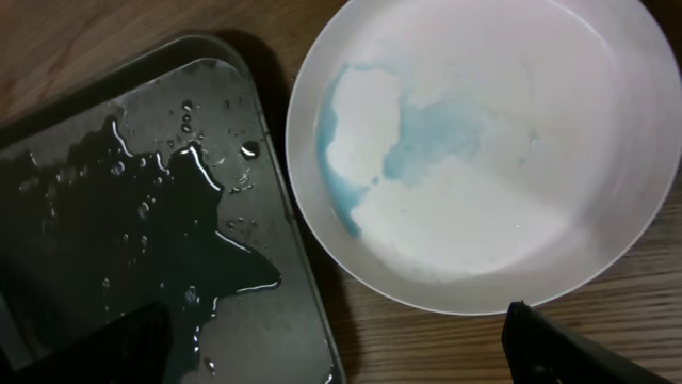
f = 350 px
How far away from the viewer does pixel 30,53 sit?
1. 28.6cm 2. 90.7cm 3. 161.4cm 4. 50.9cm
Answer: 1.
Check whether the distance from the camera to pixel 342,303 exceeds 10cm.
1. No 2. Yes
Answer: 2.
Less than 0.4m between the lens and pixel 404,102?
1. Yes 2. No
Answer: 1.
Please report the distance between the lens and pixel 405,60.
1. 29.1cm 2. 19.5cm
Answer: 2.
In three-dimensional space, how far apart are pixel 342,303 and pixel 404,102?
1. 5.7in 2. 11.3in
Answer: 1.
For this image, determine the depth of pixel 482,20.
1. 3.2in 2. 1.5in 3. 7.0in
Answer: 3.
